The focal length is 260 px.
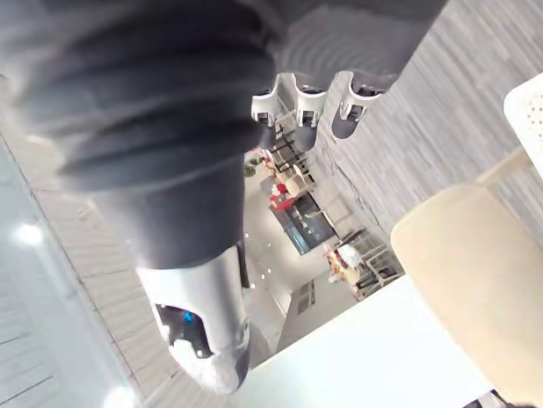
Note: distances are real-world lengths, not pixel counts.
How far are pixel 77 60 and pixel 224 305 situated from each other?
0.049 m

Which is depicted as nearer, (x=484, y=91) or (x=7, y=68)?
(x=7, y=68)

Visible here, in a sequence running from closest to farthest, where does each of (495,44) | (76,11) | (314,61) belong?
(76,11) < (314,61) < (495,44)

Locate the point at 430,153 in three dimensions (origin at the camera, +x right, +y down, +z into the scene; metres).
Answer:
(0.868, -0.276, 1.486)

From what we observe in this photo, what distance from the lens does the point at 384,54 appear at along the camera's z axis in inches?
3.87

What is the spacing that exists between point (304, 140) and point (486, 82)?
3.495 ft

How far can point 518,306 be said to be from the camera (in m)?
0.403

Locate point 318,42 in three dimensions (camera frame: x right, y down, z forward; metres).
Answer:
(0.016, -0.054, 0.091)

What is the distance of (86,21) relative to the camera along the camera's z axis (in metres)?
0.033

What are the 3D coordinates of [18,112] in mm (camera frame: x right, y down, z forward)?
(-37, -13, 38)

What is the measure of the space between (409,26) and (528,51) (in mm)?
1004

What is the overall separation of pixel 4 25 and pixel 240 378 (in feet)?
0.326

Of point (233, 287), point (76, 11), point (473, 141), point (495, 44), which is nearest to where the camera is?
point (76, 11)

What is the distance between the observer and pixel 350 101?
0.156 metres

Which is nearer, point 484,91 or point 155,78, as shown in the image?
point 155,78

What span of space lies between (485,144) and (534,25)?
50.4 cm

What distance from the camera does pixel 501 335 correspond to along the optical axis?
1.363 ft

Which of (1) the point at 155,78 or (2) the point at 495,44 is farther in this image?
(2) the point at 495,44

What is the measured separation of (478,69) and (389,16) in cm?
114.7

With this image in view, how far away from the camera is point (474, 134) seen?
112.3 centimetres

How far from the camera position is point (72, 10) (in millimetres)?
32

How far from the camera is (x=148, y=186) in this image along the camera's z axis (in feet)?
0.140

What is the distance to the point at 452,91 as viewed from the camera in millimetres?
1092
